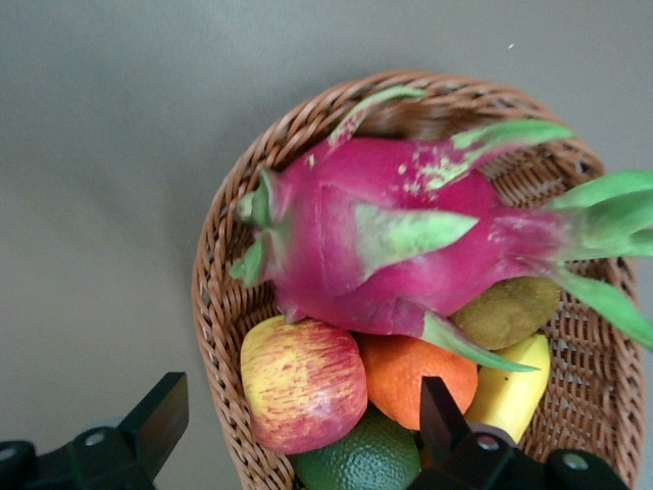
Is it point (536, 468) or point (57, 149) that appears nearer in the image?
point (536, 468)

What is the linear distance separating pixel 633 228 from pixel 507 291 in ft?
0.275

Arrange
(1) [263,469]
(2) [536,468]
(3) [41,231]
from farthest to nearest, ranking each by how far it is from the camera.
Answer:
(3) [41,231] → (1) [263,469] → (2) [536,468]

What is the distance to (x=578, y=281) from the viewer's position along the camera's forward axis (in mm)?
158

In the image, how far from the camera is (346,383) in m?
0.189

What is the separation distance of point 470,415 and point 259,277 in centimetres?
17.2

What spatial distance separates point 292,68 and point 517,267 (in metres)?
0.176

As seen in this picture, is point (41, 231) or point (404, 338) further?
point (41, 231)

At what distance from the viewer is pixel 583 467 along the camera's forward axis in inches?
3.69

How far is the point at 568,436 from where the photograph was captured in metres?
0.268

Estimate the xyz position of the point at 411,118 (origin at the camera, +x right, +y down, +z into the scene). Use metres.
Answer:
(0.042, -0.067, 0.204)

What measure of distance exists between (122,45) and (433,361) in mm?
261

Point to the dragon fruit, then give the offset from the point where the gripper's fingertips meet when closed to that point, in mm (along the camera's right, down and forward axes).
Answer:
(388,240), offset (32, -65, -20)

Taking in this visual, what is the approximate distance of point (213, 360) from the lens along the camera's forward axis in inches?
8.75

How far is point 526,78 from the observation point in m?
0.251

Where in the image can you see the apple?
[304, 384]

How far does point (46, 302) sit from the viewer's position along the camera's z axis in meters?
0.271

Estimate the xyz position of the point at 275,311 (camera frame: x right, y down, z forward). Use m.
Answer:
(-0.035, 0.040, 0.256)

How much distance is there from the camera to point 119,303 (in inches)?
10.72
